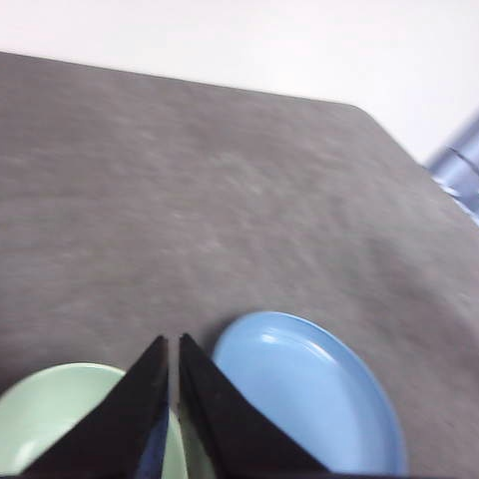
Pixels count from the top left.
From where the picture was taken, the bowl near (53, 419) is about 32 cm away.
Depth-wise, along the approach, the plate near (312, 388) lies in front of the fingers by 27 cm.
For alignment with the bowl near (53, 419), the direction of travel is left.
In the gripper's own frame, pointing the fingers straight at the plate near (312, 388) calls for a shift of 14 cm to the right and 23 cm down.
